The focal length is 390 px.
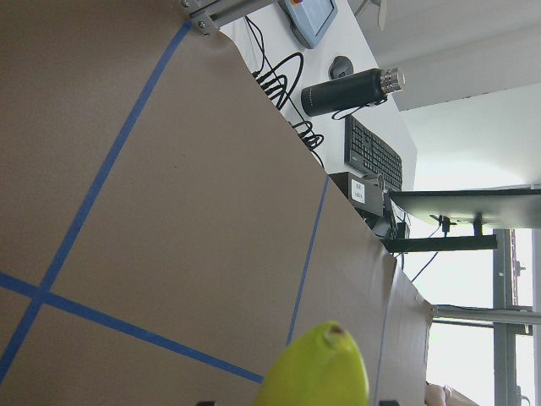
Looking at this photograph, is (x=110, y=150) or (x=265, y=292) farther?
(x=265, y=292)

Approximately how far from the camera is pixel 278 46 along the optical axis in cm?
86.3

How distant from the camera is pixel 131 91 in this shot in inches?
16.81

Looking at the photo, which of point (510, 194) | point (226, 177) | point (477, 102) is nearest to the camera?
point (226, 177)

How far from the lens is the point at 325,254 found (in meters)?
0.752

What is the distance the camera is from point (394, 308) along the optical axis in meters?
1.031

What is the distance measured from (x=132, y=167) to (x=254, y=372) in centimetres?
33.5

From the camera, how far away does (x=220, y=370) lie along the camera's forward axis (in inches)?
19.92

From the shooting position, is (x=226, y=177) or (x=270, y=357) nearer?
(x=226, y=177)

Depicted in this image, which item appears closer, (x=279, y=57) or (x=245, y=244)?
(x=245, y=244)

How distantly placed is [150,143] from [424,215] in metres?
0.867

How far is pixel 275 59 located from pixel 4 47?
597mm

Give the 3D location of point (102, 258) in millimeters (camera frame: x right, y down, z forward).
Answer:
(-165, 53, 386)

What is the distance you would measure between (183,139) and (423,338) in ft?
3.478

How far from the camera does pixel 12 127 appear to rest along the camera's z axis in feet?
1.081

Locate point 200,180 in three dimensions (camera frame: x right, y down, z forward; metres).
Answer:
(-0.089, -0.031, 0.500)

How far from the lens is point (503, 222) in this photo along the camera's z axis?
1041 millimetres

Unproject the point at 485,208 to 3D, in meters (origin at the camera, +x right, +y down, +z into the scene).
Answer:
(0.526, 0.009, 0.959)

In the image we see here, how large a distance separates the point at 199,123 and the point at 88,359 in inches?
11.69

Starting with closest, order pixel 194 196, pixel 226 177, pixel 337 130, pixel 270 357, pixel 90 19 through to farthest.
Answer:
1. pixel 90 19
2. pixel 194 196
3. pixel 226 177
4. pixel 270 357
5. pixel 337 130

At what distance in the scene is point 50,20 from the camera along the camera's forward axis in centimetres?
36.1

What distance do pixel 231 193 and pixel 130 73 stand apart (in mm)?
200

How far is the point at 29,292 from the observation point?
33.1 centimetres
